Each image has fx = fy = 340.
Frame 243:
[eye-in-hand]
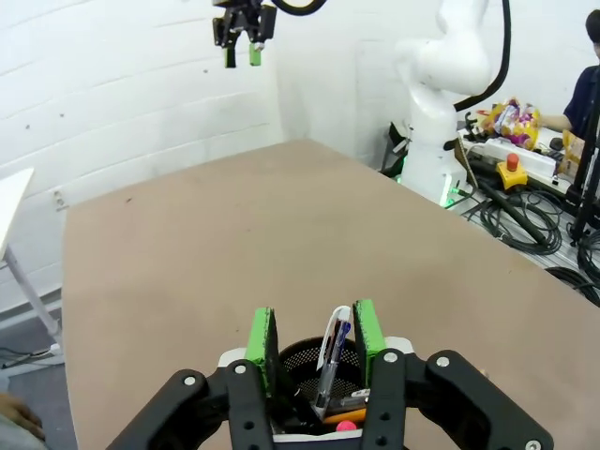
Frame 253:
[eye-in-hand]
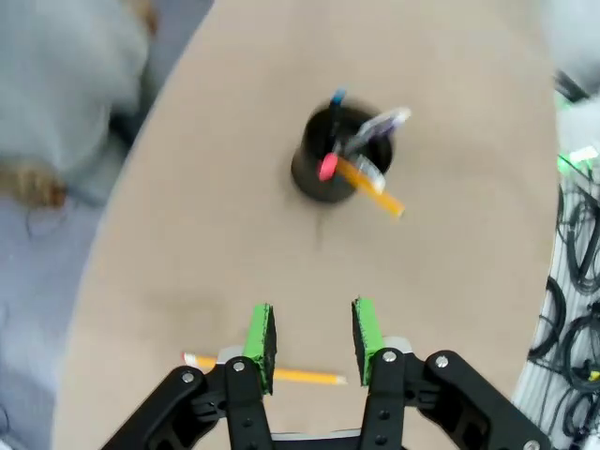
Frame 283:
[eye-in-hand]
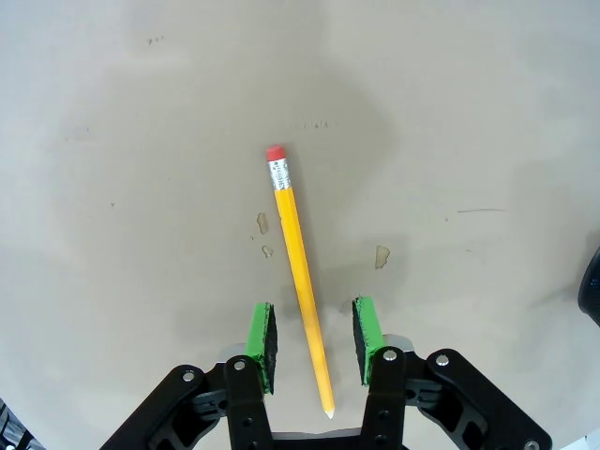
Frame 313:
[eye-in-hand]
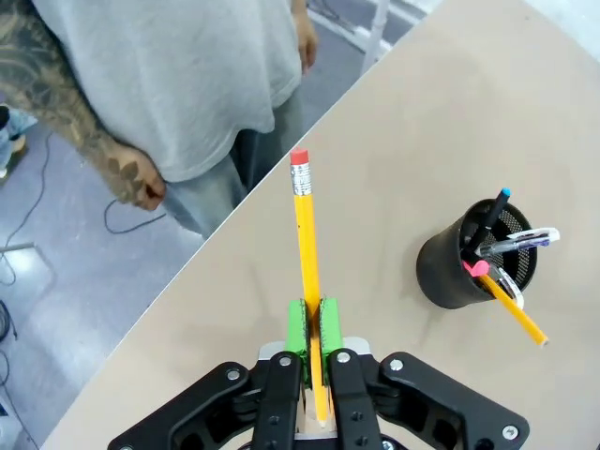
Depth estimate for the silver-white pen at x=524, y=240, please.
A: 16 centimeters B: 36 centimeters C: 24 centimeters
C
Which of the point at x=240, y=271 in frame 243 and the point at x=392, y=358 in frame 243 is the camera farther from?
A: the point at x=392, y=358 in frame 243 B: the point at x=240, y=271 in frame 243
B
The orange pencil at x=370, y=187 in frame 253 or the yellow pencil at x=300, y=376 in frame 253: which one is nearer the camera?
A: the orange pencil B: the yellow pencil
A
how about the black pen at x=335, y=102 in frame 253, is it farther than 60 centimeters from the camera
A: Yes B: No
B
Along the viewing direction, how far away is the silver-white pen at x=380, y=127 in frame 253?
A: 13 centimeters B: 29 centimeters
B
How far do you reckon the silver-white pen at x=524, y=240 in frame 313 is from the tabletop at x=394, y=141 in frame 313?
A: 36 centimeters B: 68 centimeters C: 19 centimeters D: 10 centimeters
C
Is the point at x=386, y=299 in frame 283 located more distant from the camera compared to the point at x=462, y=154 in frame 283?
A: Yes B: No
A
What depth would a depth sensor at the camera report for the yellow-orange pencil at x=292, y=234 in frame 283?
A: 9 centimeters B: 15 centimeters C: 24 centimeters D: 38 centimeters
B
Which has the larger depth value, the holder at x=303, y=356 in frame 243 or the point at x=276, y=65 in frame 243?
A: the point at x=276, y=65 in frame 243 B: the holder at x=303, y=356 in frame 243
A
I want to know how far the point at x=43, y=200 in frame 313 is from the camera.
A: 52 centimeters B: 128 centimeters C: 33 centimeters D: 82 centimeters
B
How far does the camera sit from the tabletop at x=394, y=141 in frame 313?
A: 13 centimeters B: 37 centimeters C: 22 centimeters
B
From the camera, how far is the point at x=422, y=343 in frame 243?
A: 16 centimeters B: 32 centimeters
B
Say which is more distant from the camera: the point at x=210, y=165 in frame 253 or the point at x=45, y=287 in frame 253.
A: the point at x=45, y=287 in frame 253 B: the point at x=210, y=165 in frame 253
A
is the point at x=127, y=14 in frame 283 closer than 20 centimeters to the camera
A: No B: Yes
B
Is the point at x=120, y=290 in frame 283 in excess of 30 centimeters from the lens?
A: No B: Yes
A
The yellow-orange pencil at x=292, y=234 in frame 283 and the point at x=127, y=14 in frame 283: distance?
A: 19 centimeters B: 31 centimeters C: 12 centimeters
C
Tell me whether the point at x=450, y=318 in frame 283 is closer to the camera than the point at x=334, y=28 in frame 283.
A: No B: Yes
A
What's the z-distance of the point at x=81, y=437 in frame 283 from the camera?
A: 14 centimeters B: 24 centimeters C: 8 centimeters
B
